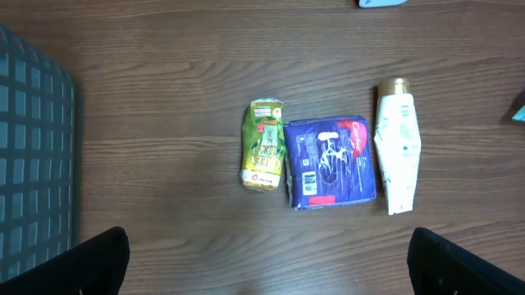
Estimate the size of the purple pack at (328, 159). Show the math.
Actual span ≈ 12.6 cm
Opposite edges: (324, 118), (333, 206)
Span in the image = √((333 − 324)² + (206 − 118)²) = 88 px
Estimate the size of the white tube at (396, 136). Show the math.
Actual span ≈ 20.4 cm
Opposite edges: (387, 80), (409, 209)
Span in the image = √((409 − 387)² + (209 − 80)²) = 131 px
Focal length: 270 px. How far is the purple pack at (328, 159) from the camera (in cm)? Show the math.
Depth = focal length × actual span / span in the image = 270 × 12.6 / 88 = 38.7 cm
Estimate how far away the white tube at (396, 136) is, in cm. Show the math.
Depth = focal length × actual span / span in the image = 270 × 20.4 / 131 = 42.0 cm
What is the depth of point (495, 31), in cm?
46.2
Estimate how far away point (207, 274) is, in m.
0.423
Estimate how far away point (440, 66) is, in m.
0.455
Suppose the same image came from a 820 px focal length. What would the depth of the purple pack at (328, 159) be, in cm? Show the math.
Depth = focal length × actual span / span in the image = 820 × 12.6 / 88 = 117.4 cm
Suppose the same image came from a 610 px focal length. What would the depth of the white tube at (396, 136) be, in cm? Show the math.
Depth = focal length × actual span / span in the image = 610 × 20.4 / 131 = 95.0 cm
